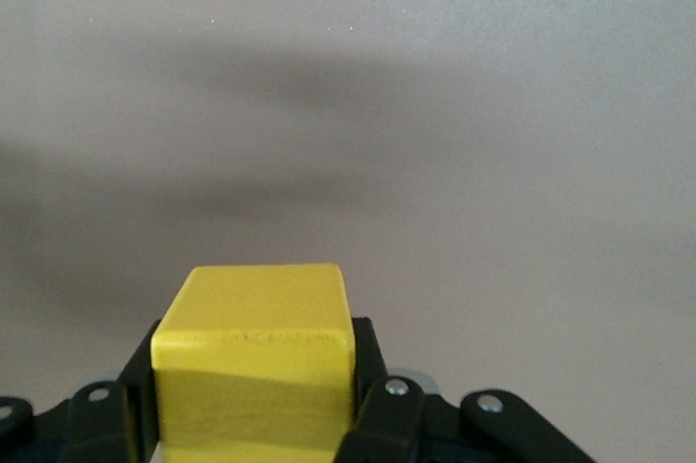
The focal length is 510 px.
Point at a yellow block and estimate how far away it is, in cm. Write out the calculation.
Location: (253, 355)
Endpoints: (153, 366), (353, 366)
Span in pixels = 353 - 153 = 200 px
True span ≈ 4.8 cm
Distance from the camera = focal length * true span / span in pixels = 510 * 4.8 / 200 = 12.2 cm
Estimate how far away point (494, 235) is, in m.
0.379
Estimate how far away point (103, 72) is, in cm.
40.8
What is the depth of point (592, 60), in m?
0.334
